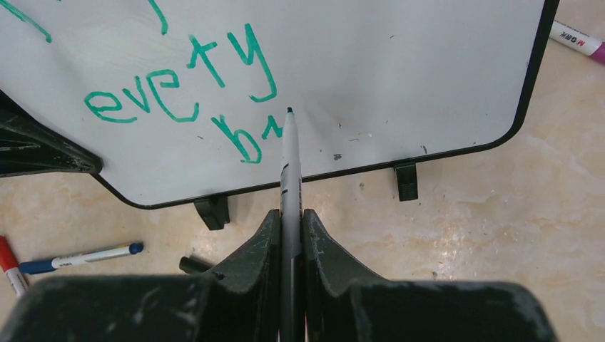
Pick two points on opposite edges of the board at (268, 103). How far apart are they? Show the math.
Physical size ≈ 30.9 cm
Edges: (18, 103), (526, 103)
Size in pixels = 526 - 18 = 508 px
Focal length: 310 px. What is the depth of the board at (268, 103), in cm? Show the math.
Depth = focal length * physical size / size in pixels = 310 * 30.9 / 508 = 18.9 cm
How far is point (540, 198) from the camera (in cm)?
21.4
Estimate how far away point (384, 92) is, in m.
0.180
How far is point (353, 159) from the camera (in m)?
0.221
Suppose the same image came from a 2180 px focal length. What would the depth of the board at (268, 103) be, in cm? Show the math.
Depth = focal length * physical size / size in pixels = 2180 * 30.9 / 508 = 132.6 cm
